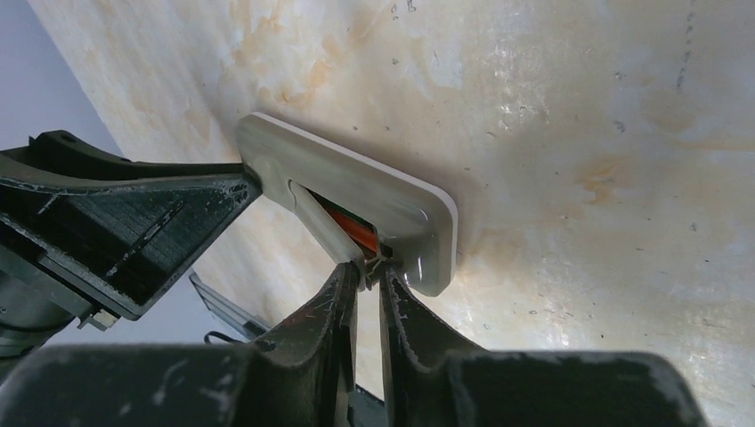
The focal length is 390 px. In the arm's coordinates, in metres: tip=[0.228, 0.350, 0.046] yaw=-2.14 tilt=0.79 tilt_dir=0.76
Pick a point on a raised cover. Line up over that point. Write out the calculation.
Raised cover: at (312, 209)
Spot straight below the gripper: (367, 269)
Offset right in the picture ≈ -0.040 m
Offset up in the picture ≈ 0.004 m
Picture right, in the arm's axes = (cos(yaw), sin(yaw)) = (cos(-2.14), sin(-2.14)) = (-0.539, -0.842)
Picture up, in the arm's axes = (-sin(yaw), cos(yaw)) = (0.842, -0.539)
Move = offset right · picture right + offset up · picture up = -0.040 · (-0.539, -0.842) + 0.004 · (0.842, -0.539) = (0.025, 0.032) m
Goal = tip + move = (0.228, 0.350) + (0.025, 0.032) = (0.253, 0.382) m
Length of the move = √(0.025² + 0.032²) = 0.041 m
Lined up before the move (within 0.02 m)? 0.041 ≥ 0.02, so no
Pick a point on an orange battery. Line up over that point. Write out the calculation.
Orange battery: at (352, 233)
Spot straight below the gripper: (367, 269)
Offset right in the picture ≈ -0.018 m
Offset up in the picture ≈ 0.002 m
Picture right, in the arm's axes = (cos(yaw), sin(yaw)) = (cos(-2.14), sin(-2.14)) = (-0.539, -0.842)
Picture up, in the arm's axes = (-sin(yaw), cos(yaw)) = (0.842, -0.539)
Move = offset right · picture right + offset up · picture up = -0.018 · (-0.539, -0.842) + 0.002 · (0.842, -0.539) = (0.011, 0.014) m
Goal = tip + move = (0.228, 0.350) + (0.011, 0.014) = (0.239, 0.364) m
Length of the move = √(0.011² + 0.014²) = 0.018 m
Lined up before the move (within 0.02 m)? 0.018 < 0.02, so yes
